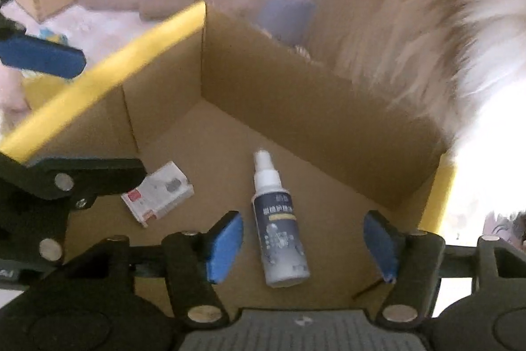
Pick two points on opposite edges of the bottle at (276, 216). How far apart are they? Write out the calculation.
Physical span ≈ 3.0 cm
Edges: (255, 222), (294, 213)
Span in pixels = √((294 − 255)² + (222 − 213)²) = 40 px
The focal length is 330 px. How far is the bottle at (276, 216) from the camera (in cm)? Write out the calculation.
Distance from the camera = focal length × physical span ÷ span in pixels = 330 × 3.0 ÷ 40 = 24.8 cm
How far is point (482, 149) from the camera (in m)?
0.200
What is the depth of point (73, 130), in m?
0.192
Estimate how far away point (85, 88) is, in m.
0.186
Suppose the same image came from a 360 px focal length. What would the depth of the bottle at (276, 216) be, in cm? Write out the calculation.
Distance from the camera = focal length × physical span ÷ span in pixels = 360 × 3.0 ÷ 40 = 27.0 cm
